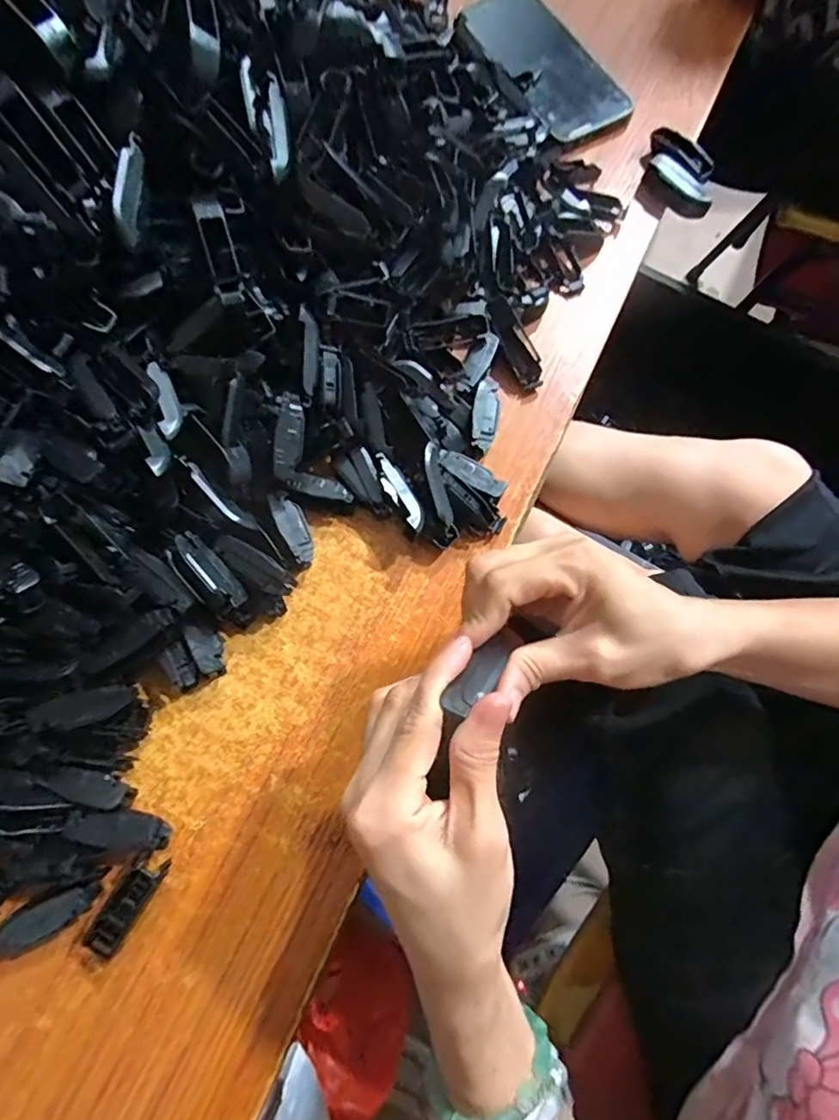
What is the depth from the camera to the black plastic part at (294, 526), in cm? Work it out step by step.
Edge pixels: (274, 494), (306, 567)
True size across the view ≈ 4.8 cm
Size in the image = sqrt((306 - 274)^2 + (567 - 494)^2) = 80 px
Focal length ≈ 530 px
Depth = focal length * true size / size in the image = 530 * 4.8 / 80 = 31.8 cm
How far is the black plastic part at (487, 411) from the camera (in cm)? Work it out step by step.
Edge pixels: (492, 379), (478, 449)
True size across the view ≈ 4.7 cm
Size in the image = sqrt((492 - 478)^2 + (449 - 379)^2) = 71 px
Depth = focal length * true size / size in the image = 530 * 4.7 / 71 = 35.1 cm
